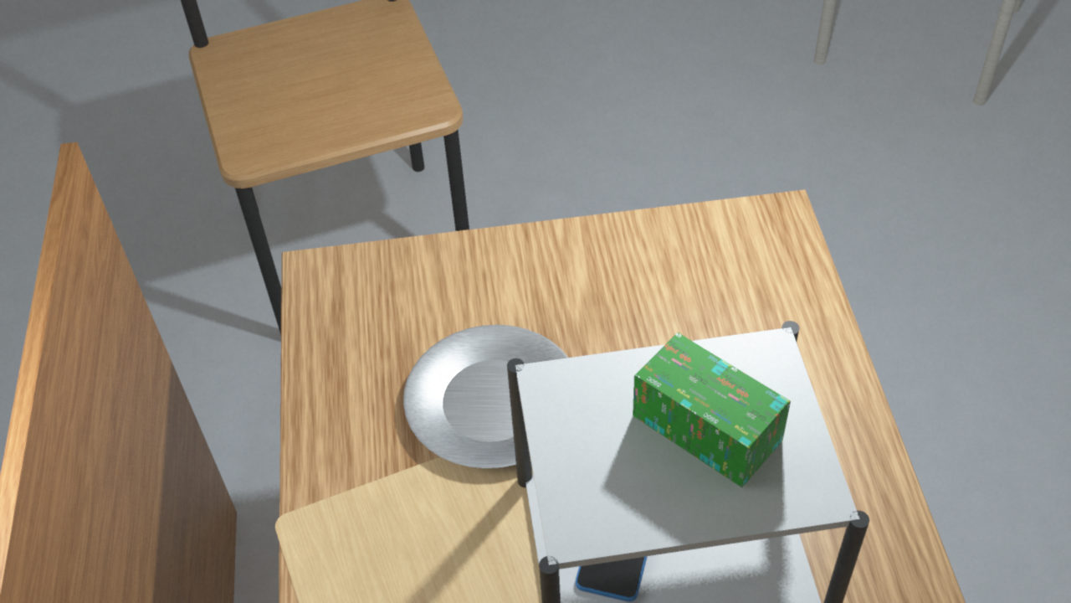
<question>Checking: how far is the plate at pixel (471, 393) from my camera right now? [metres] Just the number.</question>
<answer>1.53</answer>
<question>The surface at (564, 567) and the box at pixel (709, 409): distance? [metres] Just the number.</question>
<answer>0.20</answer>
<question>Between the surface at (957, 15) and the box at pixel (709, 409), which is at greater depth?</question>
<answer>surface at (957, 15)</answer>
